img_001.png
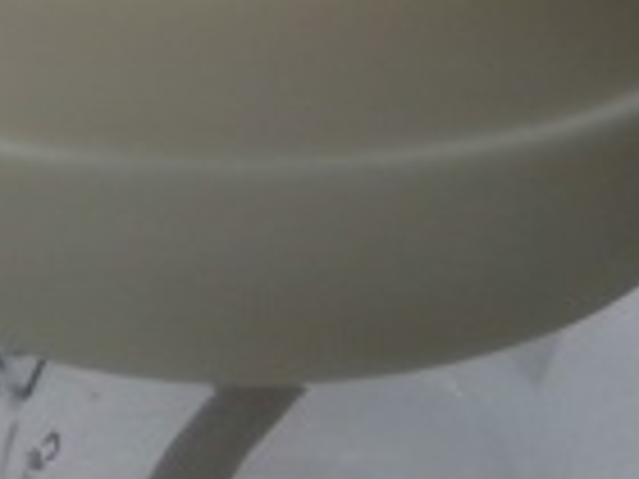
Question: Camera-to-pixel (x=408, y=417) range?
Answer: Pixel (x=408, y=417) sits about 19.2 centimetres away.

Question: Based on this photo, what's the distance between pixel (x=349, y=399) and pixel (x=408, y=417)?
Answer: About 1.2 centimetres, straight-line.

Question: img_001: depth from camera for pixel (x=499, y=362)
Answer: Its depth is about 20.7 centimetres.

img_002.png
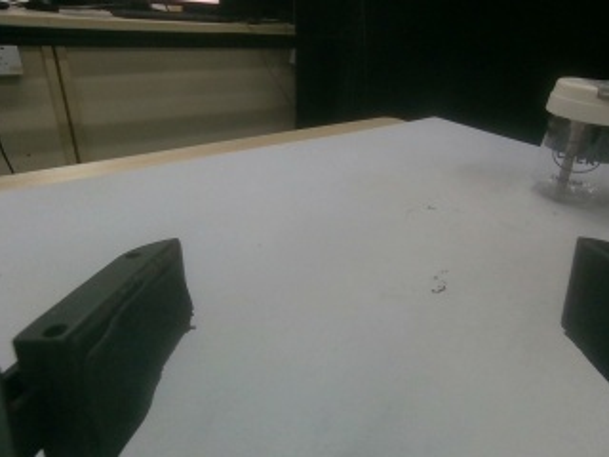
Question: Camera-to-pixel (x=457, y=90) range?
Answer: Maybe 96.9 centimetres.

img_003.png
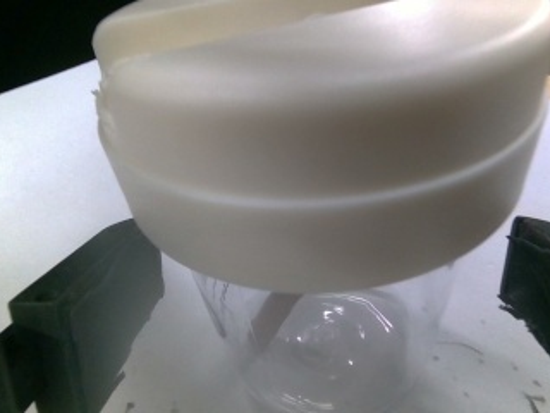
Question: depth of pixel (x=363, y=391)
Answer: Around 12.4 centimetres.

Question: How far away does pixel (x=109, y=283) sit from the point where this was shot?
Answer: The depth is 7.0 centimetres.

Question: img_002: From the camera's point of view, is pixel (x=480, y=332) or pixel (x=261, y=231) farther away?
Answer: Pixel (x=261, y=231), I'd say.

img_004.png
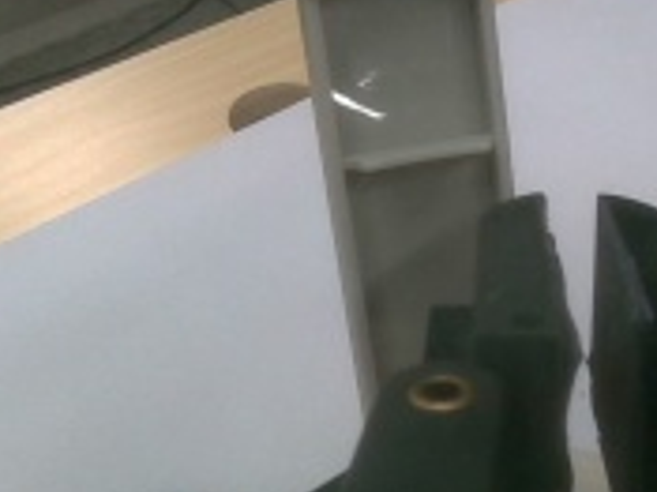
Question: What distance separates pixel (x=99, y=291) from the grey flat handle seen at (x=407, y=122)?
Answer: Straight line: 19.7 centimetres.

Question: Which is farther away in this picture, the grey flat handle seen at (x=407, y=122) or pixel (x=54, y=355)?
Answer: It would be pixel (x=54, y=355).

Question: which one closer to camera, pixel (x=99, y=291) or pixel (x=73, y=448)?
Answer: Pixel (x=73, y=448) is closest.

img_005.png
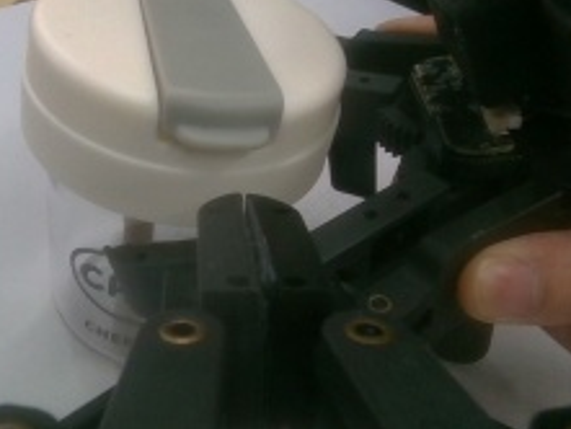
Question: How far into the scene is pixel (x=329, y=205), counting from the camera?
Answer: About 28.5 centimetres from the camera.

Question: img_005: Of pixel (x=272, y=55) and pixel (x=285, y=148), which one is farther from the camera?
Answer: I think pixel (x=272, y=55).

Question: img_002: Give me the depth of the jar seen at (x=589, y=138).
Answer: The jar seen at (x=589, y=138) sits about 36.4 centimetres away.

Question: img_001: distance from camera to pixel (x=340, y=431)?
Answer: It's 18.8 centimetres away.

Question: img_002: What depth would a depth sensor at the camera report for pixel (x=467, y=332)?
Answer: 23.2 centimetres from the camera.

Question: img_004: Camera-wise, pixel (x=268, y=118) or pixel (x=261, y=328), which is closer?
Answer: Pixel (x=261, y=328), it seems.

